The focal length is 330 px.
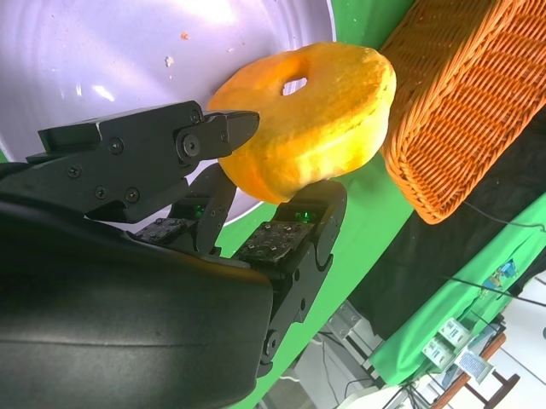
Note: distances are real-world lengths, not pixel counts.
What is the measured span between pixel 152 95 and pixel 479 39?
203 millimetres

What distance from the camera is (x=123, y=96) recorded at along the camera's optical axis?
7.06 inches

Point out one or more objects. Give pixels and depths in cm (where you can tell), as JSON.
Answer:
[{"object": "bread", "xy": [311, 119]}, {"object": "plate", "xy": [103, 51], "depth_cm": 16.3}]

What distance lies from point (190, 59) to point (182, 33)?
14mm

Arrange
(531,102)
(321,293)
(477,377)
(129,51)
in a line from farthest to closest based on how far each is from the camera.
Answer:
(477,377)
(321,293)
(531,102)
(129,51)

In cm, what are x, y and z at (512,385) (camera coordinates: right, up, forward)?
(60.5, -46.9, 84.5)

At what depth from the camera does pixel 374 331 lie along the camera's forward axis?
2.513 ft

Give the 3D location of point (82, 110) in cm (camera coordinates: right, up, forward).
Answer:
(-10.1, 4.9, 17.1)

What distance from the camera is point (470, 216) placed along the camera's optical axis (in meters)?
0.73

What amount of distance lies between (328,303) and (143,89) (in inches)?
15.94

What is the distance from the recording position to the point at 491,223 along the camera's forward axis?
701mm

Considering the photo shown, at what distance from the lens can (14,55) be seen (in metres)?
0.14

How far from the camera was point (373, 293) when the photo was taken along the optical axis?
795 millimetres

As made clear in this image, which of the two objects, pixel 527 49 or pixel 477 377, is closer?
pixel 527 49

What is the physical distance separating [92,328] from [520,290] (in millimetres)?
1364

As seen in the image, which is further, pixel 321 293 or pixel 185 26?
pixel 321 293

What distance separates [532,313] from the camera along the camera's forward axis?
1.48 meters

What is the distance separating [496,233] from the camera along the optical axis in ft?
2.28
